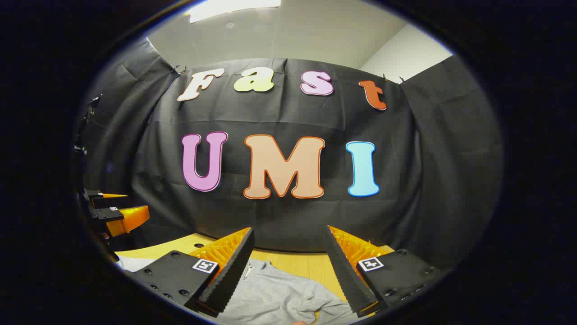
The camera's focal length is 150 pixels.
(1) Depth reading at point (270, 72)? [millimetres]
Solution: approx. 722mm
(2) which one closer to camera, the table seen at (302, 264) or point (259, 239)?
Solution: the table seen at (302, 264)
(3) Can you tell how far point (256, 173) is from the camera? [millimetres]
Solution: approx. 620mm
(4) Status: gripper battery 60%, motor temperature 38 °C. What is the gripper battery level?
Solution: 60%
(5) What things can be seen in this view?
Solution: In view are colourful letters, a dark cloth backdrop, a grey garment, a yellowish wooden surface, a ceiling light, and black and orange gripper fingers.
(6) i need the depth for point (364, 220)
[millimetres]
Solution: approx. 576mm
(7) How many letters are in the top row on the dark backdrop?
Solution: There are four letters in the top row.
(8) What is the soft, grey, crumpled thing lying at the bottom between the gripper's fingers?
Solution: It is a grey piece of clothing.
